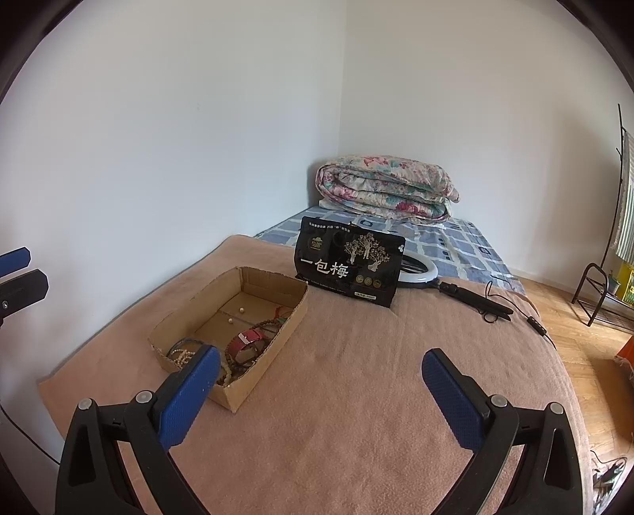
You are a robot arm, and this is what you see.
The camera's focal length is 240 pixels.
The real-world length of the black snack bag comes to approximately 0.236 m.
The true width of the black snack bag is 0.150 m.
The camera sees the pink blanket at <342, 428> at a depth of 0.263 m.
The actual distance between the black snack bag at <351, 260> and the cardboard box at <260, 292> is close to 0.202 m.
